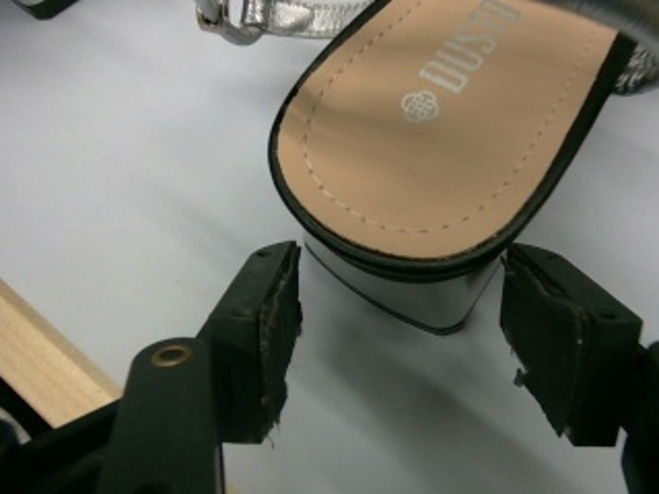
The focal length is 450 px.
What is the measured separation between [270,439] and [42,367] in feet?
0.220

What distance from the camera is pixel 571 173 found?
12.5 cm

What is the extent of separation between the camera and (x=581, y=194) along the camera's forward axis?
122 mm

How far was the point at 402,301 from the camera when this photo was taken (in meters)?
0.108

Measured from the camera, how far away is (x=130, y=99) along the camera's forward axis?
0.515ft

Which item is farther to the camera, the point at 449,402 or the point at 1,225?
the point at 1,225

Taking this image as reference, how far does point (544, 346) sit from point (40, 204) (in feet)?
0.491

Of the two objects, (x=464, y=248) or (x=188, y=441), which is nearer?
(x=188, y=441)

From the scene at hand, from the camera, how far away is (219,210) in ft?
0.449

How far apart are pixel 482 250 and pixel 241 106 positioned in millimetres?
101

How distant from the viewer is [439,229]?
82 millimetres

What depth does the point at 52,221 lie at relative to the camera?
5.66 inches

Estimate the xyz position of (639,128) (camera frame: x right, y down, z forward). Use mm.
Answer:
(93, -36, 127)

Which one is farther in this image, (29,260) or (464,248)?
(29,260)

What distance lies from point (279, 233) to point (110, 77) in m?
0.088

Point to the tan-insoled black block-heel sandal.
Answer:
[441,134]

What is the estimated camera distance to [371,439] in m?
0.109

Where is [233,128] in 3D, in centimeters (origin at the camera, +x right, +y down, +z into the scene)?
(-3.0, -3.8, 14.7)
